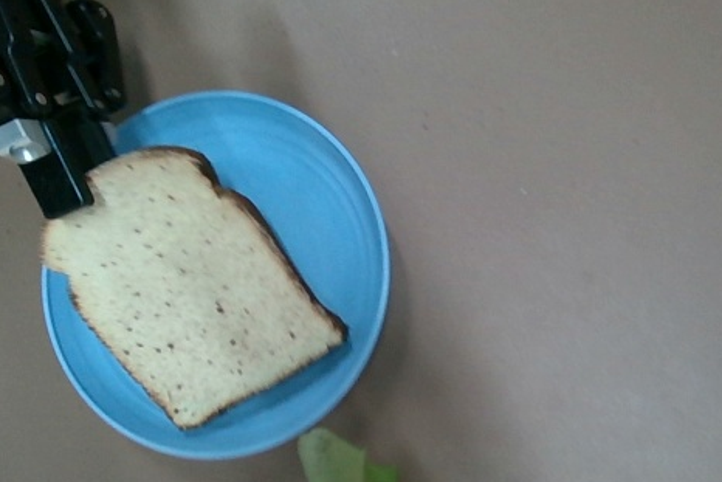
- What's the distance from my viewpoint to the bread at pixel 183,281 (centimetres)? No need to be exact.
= 30
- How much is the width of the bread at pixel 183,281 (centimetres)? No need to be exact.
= 14
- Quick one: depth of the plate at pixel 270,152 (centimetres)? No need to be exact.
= 34
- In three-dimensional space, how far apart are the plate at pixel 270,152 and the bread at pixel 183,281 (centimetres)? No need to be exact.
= 9
